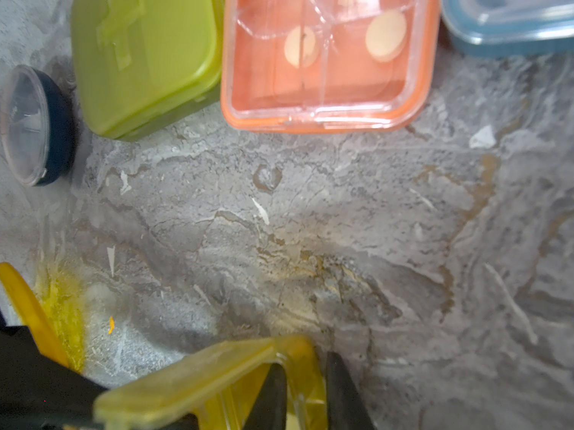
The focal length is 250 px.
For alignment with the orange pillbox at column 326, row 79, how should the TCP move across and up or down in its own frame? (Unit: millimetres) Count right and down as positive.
[4, -90]
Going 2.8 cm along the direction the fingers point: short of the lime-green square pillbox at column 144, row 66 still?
yes
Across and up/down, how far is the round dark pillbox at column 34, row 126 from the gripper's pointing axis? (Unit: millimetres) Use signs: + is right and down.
[-190, -66]
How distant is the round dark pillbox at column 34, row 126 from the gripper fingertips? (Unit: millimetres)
234
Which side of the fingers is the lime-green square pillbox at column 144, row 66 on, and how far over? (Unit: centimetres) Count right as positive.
-7.1
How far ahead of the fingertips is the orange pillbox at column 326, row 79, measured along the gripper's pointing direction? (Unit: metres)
0.027
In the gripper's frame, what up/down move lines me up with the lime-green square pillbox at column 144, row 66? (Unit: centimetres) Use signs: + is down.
-9.5
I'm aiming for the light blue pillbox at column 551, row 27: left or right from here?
right
